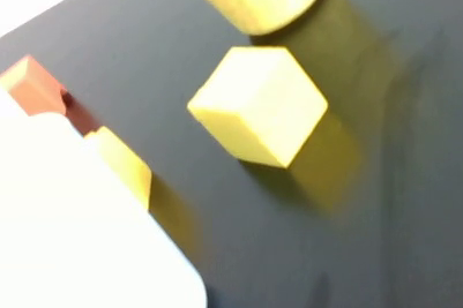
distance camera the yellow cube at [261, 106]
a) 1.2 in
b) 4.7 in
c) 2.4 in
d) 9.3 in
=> d) 9.3 in
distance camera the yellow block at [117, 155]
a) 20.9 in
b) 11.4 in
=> b) 11.4 in
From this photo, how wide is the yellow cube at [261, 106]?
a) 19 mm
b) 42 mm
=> b) 42 mm
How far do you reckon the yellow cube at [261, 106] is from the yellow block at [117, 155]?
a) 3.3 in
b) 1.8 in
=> a) 3.3 in
